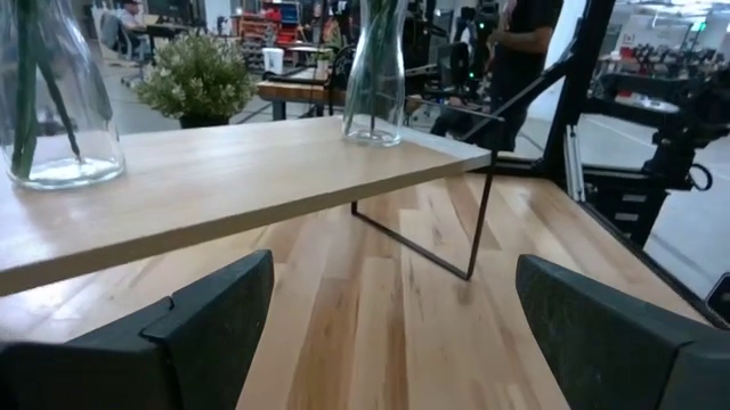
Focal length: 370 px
1. Gripper-to-vase at (376,83) alignment offset, please. Reply in plain English.
You point straight at the vase at (376,83) after moving 2 millimetres left and 47 millimetres up.
2. How far should I advance the hand so its fingertips are level with the vase at (376,83)? Reply in plain English.
Ignoring sideways offset, the vase at (376,83) is ahead of the fingertips along the tool axis by 260 millimetres.
